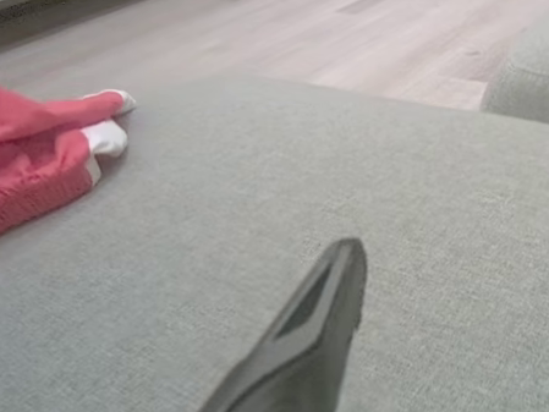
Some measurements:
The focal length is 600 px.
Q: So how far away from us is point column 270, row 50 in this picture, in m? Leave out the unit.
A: 1.705
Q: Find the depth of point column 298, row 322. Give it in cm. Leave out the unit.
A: 9.5
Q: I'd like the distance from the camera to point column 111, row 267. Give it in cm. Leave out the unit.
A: 32.5
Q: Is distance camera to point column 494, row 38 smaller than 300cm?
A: Yes.
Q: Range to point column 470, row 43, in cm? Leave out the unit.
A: 148.4
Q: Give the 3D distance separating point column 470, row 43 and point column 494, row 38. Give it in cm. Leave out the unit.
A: 6.9
